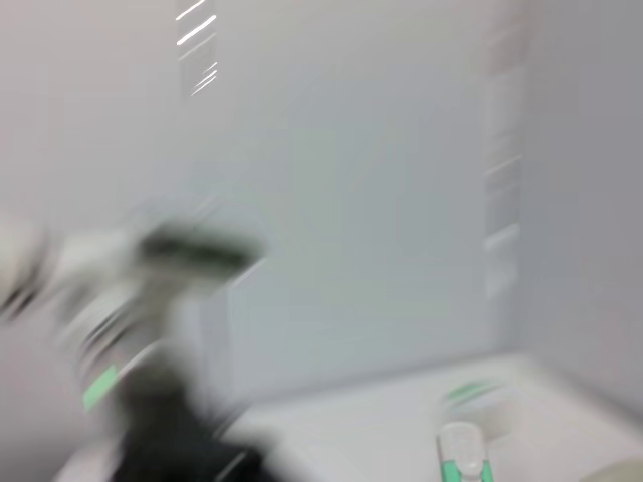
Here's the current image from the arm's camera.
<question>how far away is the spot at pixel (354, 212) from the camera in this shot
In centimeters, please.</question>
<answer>83.2 cm</answer>
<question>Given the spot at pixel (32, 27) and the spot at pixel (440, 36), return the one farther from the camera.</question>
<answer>The spot at pixel (440, 36)</answer>
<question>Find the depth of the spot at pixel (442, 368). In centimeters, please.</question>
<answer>89.2 cm</answer>
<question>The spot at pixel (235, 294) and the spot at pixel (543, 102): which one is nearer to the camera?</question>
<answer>The spot at pixel (543, 102)</answer>
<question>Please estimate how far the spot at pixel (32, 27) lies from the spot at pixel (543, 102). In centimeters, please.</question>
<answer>58.2 cm</answer>
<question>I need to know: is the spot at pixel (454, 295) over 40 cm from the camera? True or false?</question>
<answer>True</answer>
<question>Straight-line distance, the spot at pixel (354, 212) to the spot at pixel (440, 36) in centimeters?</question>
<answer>26.6 cm</answer>
